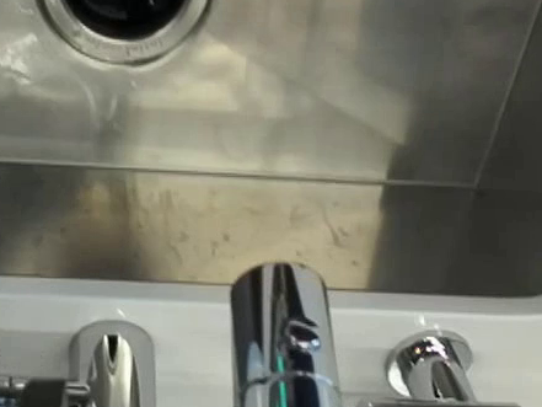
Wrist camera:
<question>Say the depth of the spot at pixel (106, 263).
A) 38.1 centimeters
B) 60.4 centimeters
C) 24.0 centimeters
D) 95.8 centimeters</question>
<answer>B) 60.4 centimeters</answer>
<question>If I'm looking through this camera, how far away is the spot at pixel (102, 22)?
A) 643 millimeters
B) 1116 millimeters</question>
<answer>A) 643 millimeters</answer>
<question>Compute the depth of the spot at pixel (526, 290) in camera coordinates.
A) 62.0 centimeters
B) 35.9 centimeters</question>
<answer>A) 62.0 centimeters</answer>
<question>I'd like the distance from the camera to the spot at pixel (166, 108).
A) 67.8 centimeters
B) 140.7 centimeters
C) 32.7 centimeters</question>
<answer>A) 67.8 centimeters</answer>
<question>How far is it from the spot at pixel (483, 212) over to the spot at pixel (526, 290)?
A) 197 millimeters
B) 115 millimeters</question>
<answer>B) 115 millimeters</answer>
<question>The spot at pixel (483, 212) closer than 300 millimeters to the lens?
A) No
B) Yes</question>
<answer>A) No</answer>
